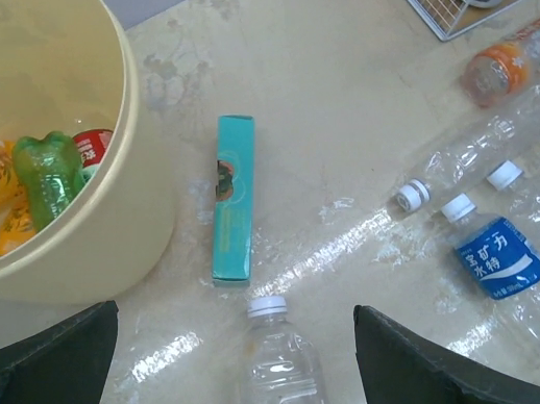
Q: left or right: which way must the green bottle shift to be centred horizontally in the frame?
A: Right
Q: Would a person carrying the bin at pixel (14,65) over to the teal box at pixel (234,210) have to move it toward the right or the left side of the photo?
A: Right
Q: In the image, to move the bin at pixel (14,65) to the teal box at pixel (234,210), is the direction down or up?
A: Down
